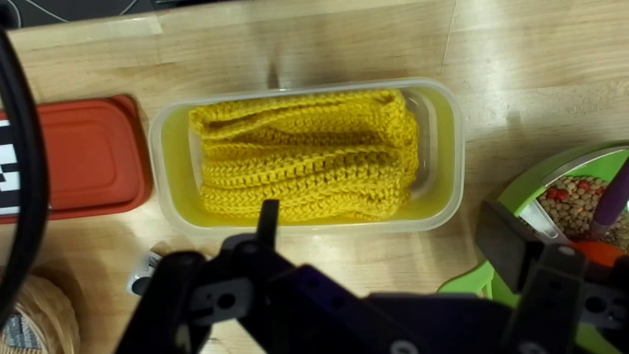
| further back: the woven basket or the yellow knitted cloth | The woven basket |
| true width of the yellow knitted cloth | 96mm |
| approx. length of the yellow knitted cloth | 184mm |
